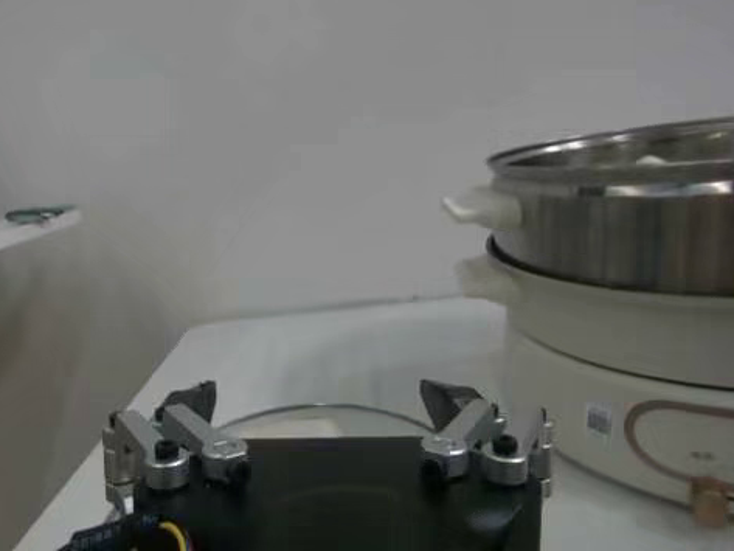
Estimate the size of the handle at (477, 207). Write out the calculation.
True span ≈ 5.5 cm
Edges: (444, 207), (520, 207)
Span in pixels = 520 - 444 = 76 px
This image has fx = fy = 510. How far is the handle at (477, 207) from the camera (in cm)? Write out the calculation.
Distance from the camera = focal length * true span / span in pixels = 510 * 5.5 / 76 = 36.9 cm
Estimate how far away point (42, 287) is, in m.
0.827
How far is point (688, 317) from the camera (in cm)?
28.3
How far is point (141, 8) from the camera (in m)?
0.695
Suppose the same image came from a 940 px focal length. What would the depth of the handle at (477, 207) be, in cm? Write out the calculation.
Distance from the camera = focal length * true span / span in pixels = 940 * 5.5 / 76 = 68.0 cm
